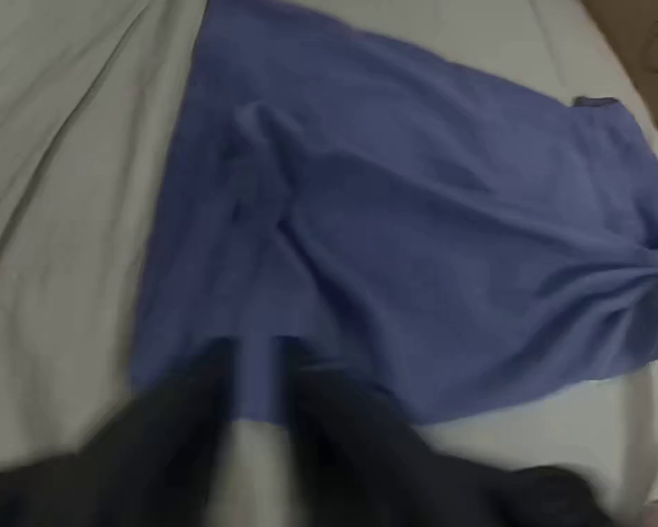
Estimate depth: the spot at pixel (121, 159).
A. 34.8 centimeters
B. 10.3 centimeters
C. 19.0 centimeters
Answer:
C.
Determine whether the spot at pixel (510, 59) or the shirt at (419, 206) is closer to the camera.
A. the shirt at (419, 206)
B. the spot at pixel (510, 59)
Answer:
A.
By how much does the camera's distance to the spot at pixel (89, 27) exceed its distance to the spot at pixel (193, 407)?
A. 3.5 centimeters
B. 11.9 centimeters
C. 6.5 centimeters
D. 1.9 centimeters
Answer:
B.
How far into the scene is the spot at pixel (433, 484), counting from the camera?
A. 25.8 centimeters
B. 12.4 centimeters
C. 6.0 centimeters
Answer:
C.
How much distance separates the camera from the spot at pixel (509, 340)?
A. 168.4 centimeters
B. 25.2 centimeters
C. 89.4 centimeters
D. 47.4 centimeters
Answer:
B.
